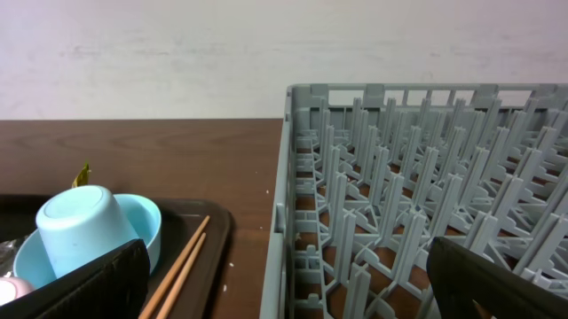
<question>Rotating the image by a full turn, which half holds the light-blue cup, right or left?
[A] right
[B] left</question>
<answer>B</answer>
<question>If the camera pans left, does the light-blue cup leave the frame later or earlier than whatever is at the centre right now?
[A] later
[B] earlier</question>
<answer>A</answer>
